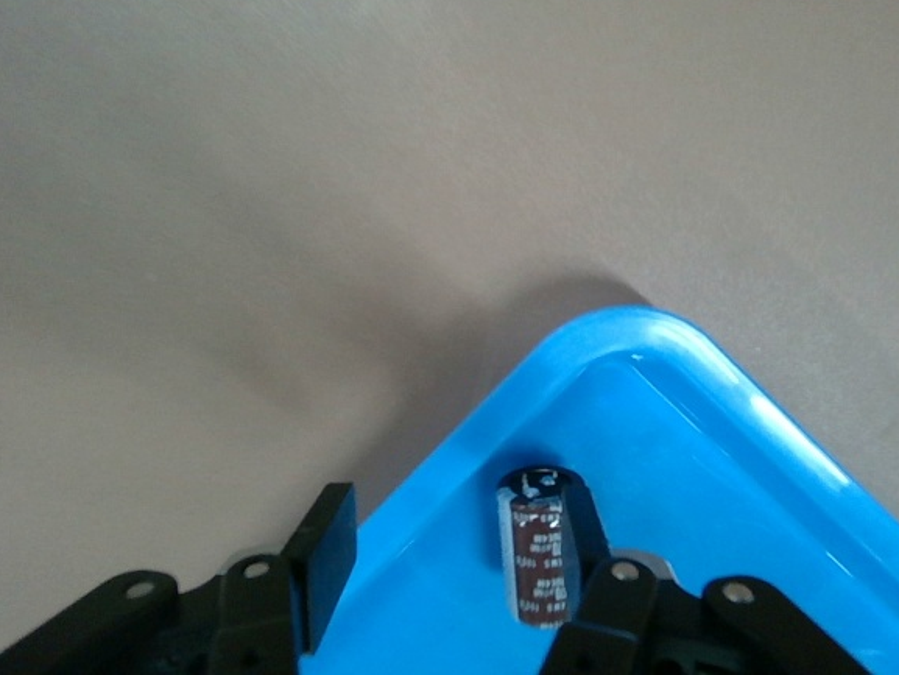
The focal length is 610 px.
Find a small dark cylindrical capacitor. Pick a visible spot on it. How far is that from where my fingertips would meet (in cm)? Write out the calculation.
Where the fingertips would meet: at (456, 535), depth ≈ 16.4 cm
Small dark cylindrical capacitor: at (536, 533), depth ≈ 19.3 cm
Ahead = object depth - fingertip depth = 19.3 - 16.4 = 2.9 cm
Right of the fingertips ≈ 2.4 cm
Down from the fingertips ≈ 1.0 cm
Straight-line distance = √(ahead² + right² + down²) = √(2.9² + 2.4² + 1.0²) = 3.9 cm
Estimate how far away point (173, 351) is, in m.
0.214
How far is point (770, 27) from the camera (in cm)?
19.4
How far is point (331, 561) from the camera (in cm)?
13.7
